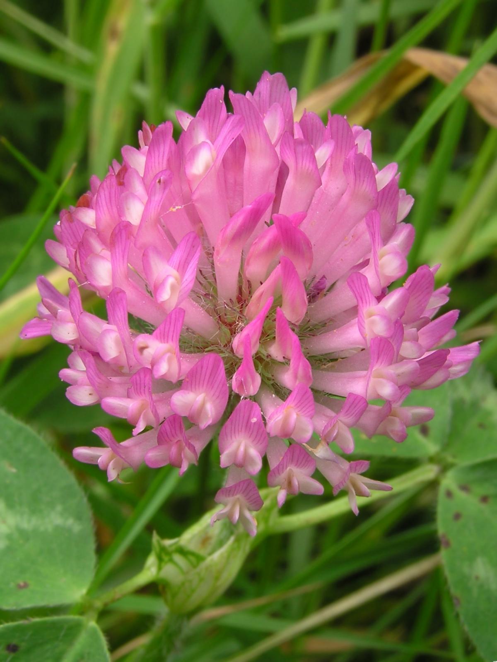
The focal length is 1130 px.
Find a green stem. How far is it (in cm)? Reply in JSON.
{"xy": [344, 505], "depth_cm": 7.4}
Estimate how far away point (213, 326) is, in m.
0.069
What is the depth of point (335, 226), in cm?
6.9
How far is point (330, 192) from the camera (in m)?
0.069
